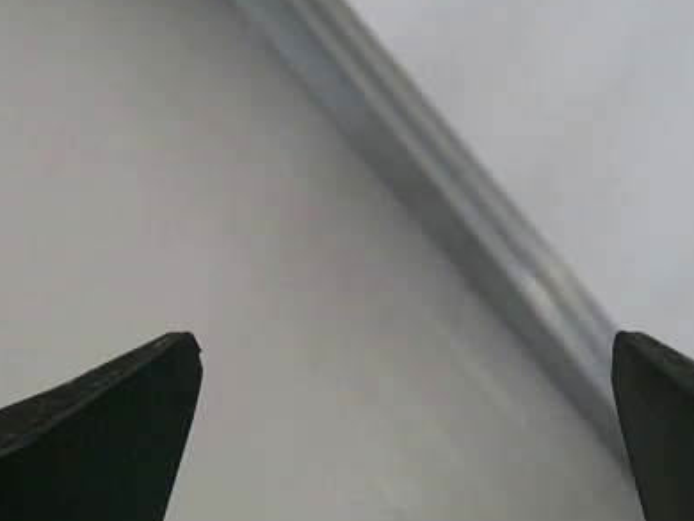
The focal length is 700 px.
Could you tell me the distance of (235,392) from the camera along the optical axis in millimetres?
330

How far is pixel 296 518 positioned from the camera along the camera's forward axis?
11.90 inches

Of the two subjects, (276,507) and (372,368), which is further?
(372,368)

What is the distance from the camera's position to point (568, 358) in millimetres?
419

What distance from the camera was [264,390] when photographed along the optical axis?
338 millimetres

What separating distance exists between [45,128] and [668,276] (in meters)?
0.323

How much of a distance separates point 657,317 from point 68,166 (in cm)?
30.4

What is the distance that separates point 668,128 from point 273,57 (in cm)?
32.4

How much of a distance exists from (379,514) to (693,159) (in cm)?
21.4

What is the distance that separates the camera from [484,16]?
0.348 metres

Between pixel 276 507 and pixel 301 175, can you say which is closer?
pixel 276 507

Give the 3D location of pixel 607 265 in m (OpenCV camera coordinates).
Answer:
(0.128, 0.003, 0.331)

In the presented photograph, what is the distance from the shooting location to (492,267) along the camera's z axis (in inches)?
17.94

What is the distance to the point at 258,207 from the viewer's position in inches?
16.48

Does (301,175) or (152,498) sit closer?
(152,498)

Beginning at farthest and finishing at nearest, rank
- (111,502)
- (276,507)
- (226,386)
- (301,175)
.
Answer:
(301,175) > (226,386) > (276,507) > (111,502)

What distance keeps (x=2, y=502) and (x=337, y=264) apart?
0.334 m

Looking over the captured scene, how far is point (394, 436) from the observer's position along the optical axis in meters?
0.354

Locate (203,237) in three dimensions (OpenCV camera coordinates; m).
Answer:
(-0.076, -0.012, 0.384)

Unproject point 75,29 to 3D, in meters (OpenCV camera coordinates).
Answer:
(-0.164, -0.141, 0.447)

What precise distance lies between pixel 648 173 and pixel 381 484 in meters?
0.192

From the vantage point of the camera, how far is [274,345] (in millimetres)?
358

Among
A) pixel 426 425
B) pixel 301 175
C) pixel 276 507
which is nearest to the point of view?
pixel 276 507
